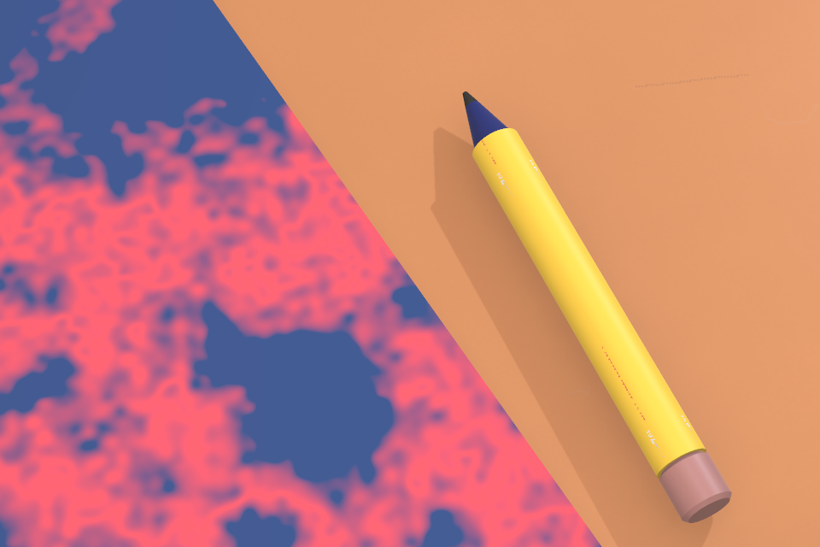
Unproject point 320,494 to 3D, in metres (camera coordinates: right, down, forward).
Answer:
(-0.020, 0.049, 0.378)

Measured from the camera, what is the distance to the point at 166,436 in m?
0.39

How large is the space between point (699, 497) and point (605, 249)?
2.72 inches

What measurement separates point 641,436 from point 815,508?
41 millimetres

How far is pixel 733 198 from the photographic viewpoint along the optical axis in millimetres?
412

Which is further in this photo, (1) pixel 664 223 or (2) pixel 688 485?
(1) pixel 664 223

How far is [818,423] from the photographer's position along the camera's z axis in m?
0.39

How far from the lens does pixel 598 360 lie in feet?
1.26

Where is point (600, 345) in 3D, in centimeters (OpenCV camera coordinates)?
(4.2, 1.6, 38.3)

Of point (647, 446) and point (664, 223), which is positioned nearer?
point (647, 446)

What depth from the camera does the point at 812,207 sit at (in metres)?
0.41

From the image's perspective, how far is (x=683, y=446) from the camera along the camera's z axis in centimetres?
37.0

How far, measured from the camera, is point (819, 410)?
0.39 metres

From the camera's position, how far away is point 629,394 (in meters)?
0.38

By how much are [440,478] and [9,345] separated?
10.4 centimetres

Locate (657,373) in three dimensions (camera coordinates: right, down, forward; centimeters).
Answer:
(5.5, 2.2, 38.0)

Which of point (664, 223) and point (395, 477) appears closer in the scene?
point (395, 477)

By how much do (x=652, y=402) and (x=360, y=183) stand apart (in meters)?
0.09

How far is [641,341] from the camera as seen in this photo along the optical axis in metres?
0.39

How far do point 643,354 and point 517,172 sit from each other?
2.11 inches

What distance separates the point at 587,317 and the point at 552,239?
21 mm
